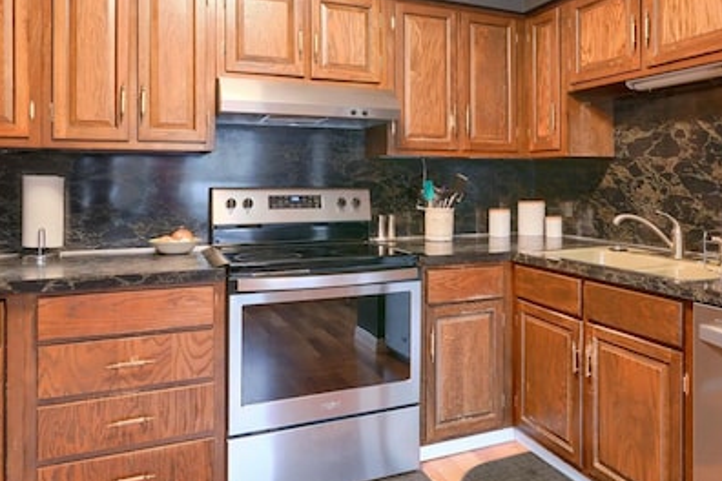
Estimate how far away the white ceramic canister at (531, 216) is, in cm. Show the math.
Opposite edges: (531, 199), (531, 237)
Physical size: about 20.7 cm
Apparent size = 237 - 199 = 38 px
Focal length: about 560 px
Depth = focal length * physical size / apparent size = 560 * 20.7 / 38 = 305.1 cm
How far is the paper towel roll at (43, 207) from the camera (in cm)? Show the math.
Opposite edges: (43, 174), (43, 250)
Physical size: about 29.9 cm
Apparent size = 250 - 174 = 76 px
Depth = focal length * physical size / apparent size = 560 * 29.9 / 76 = 220.3 cm
